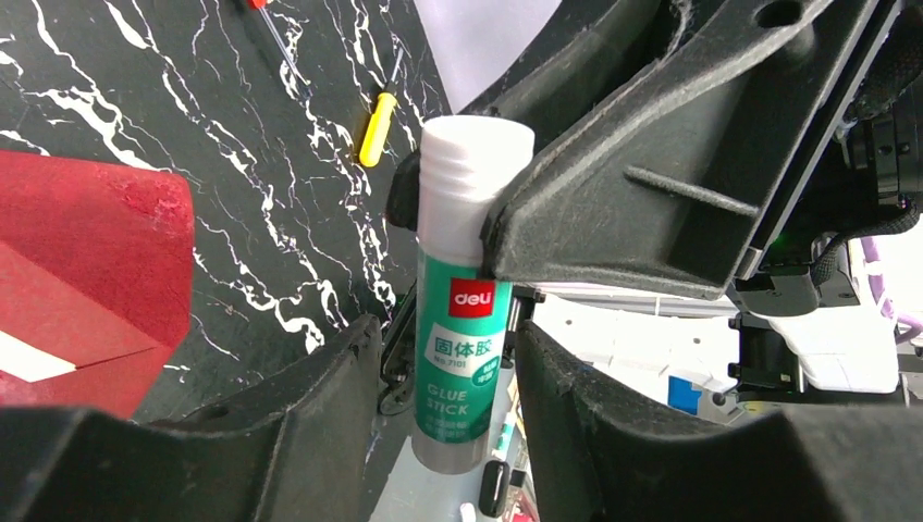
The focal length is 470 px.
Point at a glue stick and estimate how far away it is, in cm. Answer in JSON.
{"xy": [476, 147], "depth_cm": 7.5}
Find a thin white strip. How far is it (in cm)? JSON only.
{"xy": [27, 363], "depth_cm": 23.6}
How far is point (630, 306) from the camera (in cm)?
47.9
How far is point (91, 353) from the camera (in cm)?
26.2
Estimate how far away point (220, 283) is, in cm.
33.7
